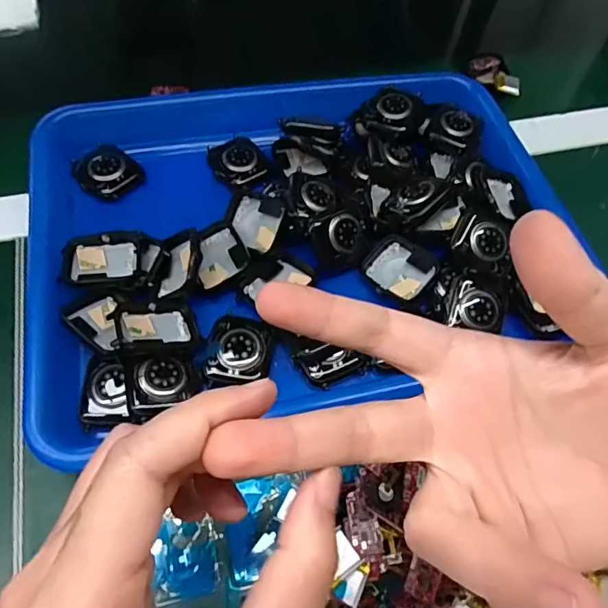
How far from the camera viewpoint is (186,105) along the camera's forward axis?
37.1 cm

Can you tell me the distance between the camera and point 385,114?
356 millimetres

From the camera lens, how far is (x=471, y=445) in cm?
16.2

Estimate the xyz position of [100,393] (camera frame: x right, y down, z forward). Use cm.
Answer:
(-10.5, 4.6, 25.8)

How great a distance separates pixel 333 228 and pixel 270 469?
0.195m

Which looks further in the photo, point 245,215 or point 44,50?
point 44,50

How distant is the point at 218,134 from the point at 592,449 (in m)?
0.324

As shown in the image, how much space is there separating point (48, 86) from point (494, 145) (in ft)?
7.193

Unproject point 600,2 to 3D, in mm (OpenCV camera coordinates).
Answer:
(696, -707, 1168)

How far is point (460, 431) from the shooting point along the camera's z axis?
0.160m

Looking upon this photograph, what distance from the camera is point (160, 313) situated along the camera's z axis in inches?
11.24

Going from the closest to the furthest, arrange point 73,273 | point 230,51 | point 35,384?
point 35,384
point 73,273
point 230,51

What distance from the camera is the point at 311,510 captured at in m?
0.135

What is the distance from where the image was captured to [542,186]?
33.8 centimetres

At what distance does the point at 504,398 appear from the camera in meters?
0.165

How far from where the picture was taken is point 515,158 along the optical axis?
353 millimetres

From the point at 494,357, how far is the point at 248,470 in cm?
8.9

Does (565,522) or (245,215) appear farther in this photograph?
(245,215)

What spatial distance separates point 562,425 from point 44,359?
236 mm

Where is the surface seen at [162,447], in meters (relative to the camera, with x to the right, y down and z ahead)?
(-0.034, 0.034, 0.119)

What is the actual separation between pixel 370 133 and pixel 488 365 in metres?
0.243

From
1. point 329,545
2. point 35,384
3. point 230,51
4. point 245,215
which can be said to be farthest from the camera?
point 230,51

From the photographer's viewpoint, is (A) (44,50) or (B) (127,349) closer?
(B) (127,349)
